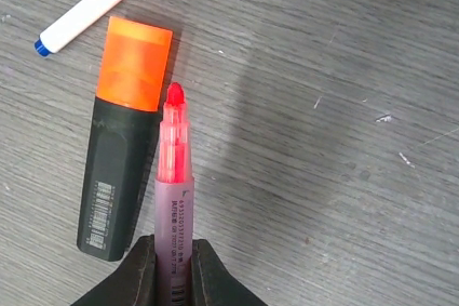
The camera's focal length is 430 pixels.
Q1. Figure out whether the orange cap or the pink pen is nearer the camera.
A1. The pink pen.

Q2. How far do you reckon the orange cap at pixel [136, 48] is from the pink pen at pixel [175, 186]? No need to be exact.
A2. 7 centimetres.

